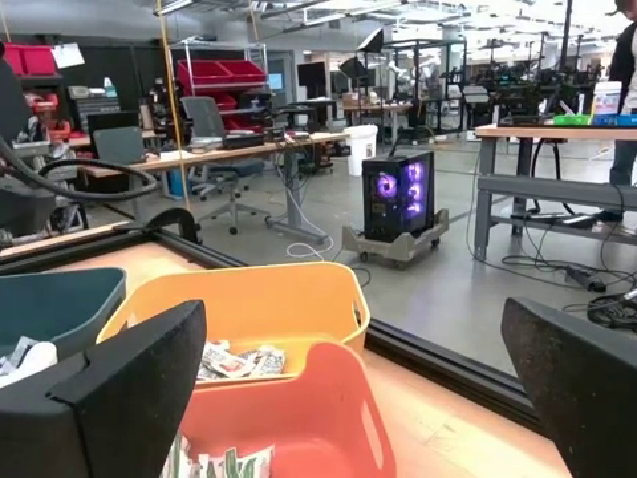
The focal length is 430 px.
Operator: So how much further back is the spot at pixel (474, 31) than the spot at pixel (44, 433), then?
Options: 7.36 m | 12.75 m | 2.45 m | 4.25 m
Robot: 4.25 m
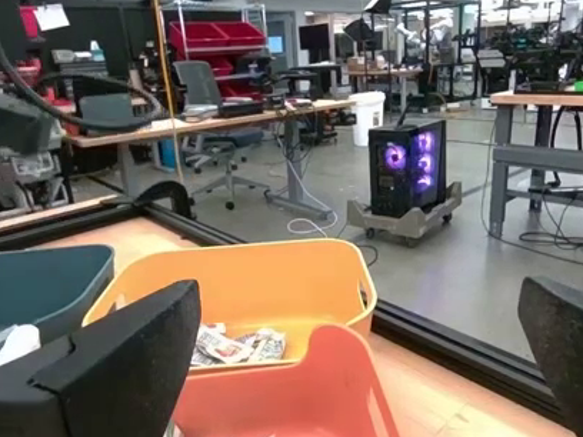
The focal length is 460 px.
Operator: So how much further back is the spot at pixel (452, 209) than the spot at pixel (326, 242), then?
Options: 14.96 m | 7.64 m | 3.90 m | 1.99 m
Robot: 1.99 m
